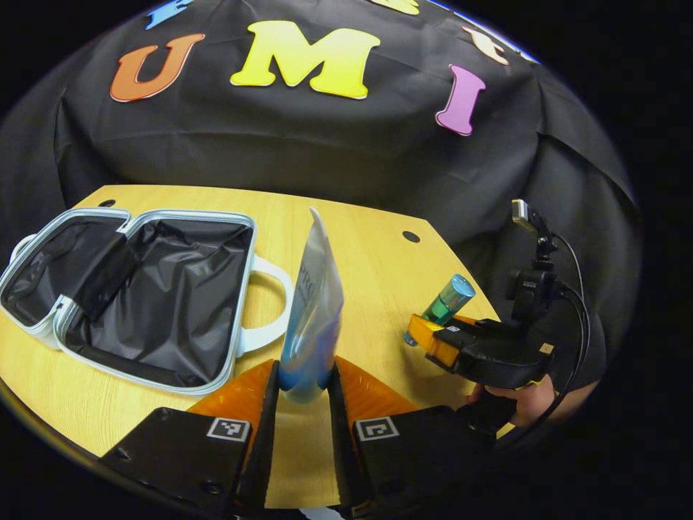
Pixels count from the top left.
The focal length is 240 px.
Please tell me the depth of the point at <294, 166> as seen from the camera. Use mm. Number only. 569
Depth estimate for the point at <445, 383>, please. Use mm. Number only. 277
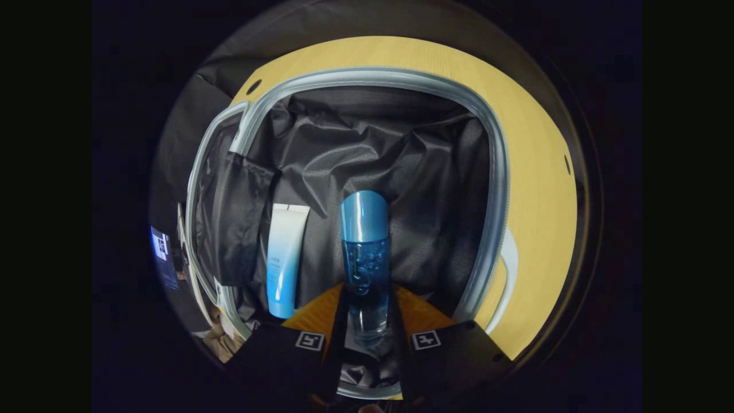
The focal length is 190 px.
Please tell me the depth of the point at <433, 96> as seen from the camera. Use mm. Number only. 112
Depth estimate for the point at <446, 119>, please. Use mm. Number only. 128
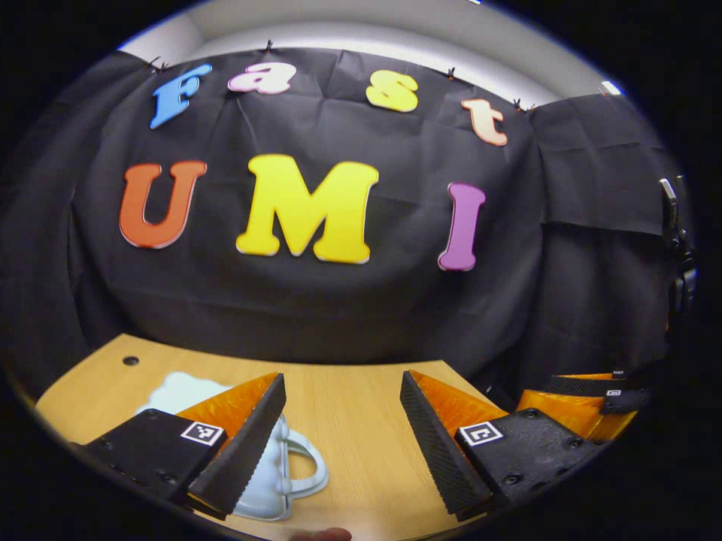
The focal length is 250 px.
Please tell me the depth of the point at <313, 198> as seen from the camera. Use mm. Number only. 590
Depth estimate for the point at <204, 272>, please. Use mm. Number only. 547
